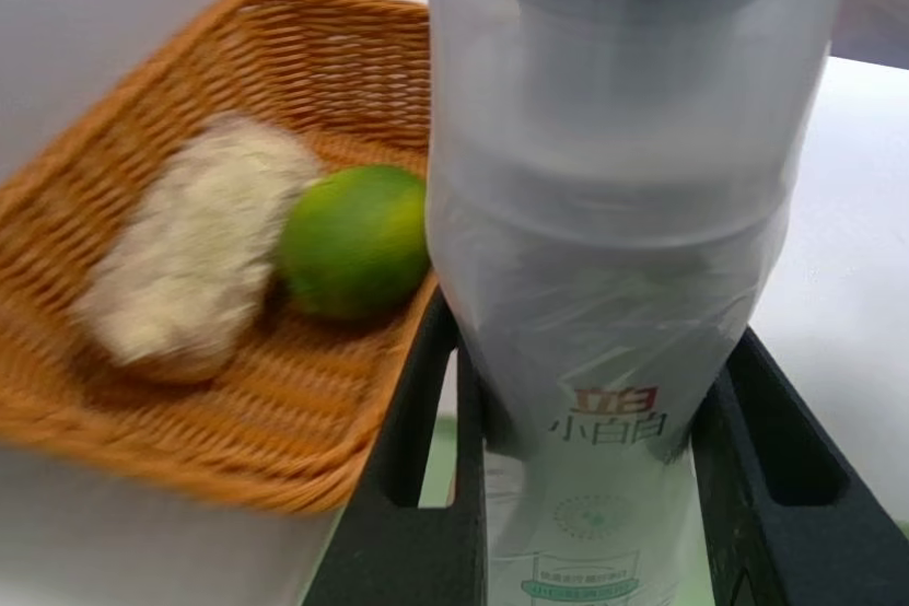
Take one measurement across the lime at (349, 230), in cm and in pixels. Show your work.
Physical span ≈ 6.8 cm
Opposite edges: (346, 169), (355, 321)
Apparent span = √((355 - 346)² + (321 - 169)²) = 152 px
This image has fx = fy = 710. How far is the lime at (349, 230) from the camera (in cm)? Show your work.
Depth = focal length × physical span / apparent span = 710 × 6.8 / 152 = 31.8 cm
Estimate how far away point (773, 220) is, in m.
0.105
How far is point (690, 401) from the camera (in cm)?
12.0
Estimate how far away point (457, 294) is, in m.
0.115
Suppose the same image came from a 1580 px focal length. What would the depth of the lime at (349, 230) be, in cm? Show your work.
Depth = focal length × physical span / apparent span = 1580 × 6.8 / 152 = 70.7 cm
